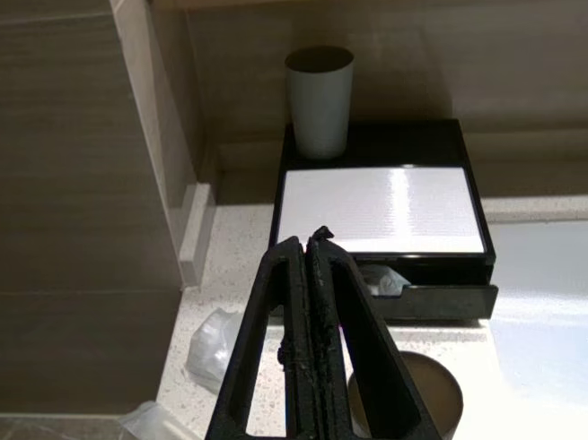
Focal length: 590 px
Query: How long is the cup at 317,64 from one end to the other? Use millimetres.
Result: 123
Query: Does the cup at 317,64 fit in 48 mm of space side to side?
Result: nope
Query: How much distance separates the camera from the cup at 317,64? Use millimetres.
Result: 649
